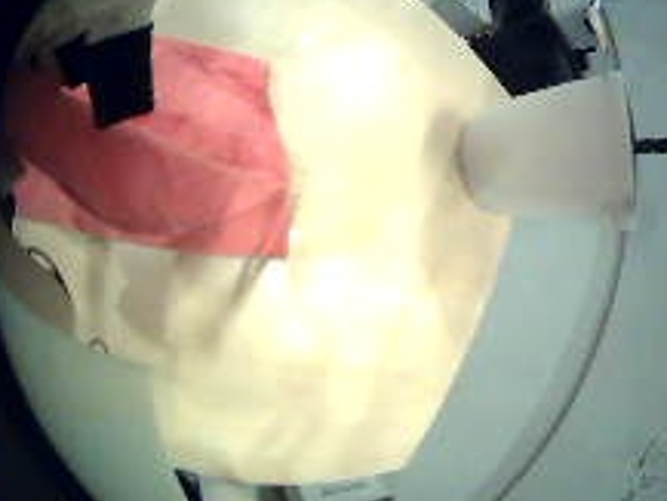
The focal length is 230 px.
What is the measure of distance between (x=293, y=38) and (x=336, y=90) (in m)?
0.074

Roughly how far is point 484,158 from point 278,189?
9.30 inches

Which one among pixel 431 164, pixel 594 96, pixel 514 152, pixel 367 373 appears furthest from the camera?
pixel 367 373

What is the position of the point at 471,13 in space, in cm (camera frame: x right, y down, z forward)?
(51.3, -99.6, 52.2)

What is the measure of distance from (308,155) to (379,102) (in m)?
0.101

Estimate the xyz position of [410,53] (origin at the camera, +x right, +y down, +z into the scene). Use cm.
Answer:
(8.1, -24.3, 21.0)

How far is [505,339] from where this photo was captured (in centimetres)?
62.0

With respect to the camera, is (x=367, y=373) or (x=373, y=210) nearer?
(x=373, y=210)

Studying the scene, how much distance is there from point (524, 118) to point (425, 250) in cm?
20.0

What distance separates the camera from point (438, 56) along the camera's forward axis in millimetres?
219

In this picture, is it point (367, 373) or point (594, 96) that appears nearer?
point (594, 96)

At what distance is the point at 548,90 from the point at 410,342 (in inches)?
14.46

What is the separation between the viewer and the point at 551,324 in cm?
49.5

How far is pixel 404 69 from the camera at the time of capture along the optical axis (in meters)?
0.214

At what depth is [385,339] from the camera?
28.4cm

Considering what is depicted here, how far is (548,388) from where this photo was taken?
45.0cm

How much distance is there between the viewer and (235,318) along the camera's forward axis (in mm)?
226

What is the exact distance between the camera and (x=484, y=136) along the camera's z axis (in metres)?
0.217

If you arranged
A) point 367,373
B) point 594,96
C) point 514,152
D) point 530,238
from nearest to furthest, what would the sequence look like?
point 594,96 < point 514,152 < point 367,373 < point 530,238

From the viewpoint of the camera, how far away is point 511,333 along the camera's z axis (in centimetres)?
60.6

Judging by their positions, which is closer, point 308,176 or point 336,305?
point 308,176

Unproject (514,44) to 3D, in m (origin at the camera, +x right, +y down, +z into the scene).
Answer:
(0.704, -0.856, 0.507)

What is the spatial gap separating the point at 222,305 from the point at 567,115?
1.248 ft
